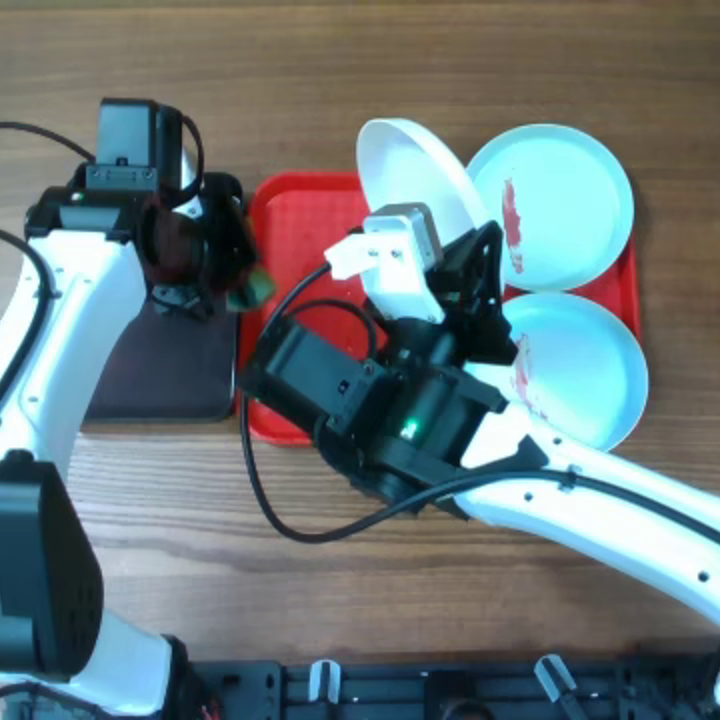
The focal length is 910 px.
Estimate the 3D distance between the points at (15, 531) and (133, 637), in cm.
22.9
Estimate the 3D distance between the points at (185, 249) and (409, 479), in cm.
29.0
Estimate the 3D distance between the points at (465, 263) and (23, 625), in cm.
34.7
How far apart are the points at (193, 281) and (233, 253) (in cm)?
4.2
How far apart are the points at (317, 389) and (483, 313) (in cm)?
12.3
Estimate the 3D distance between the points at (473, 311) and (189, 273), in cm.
25.2
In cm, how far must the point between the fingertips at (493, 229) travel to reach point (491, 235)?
1.3
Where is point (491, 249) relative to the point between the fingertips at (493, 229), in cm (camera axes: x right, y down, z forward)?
-0.2, 1.6, -0.8
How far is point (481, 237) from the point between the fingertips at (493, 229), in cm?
2.6
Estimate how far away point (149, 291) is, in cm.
60.2
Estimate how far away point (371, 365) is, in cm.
55.7
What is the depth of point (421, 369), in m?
0.526
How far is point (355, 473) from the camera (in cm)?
54.4
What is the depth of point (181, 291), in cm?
76.2
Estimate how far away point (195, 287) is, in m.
0.755
